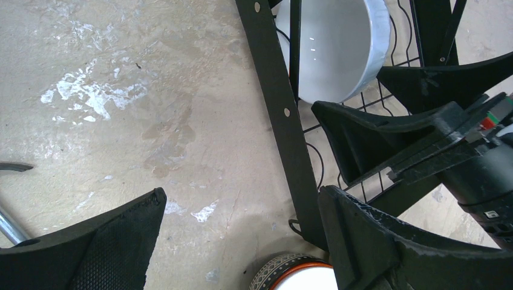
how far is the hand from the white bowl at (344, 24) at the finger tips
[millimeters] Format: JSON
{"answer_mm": 174}
